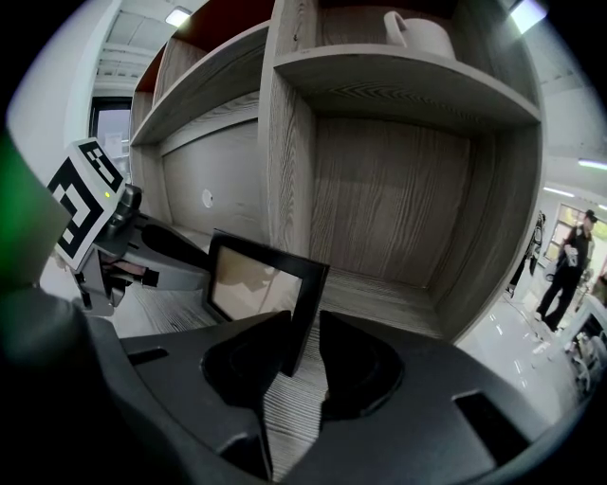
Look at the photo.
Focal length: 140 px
point (406, 325) z-depth: 158 mm.
distance from camera to point (225, 123): 228 mm.
3D distance between point (229, 231) and point (225, 123): 260 mm.
point (348, 227) camera depth: 242 mm.
distance point (406, 325) to point (357, 160): 252 mm.
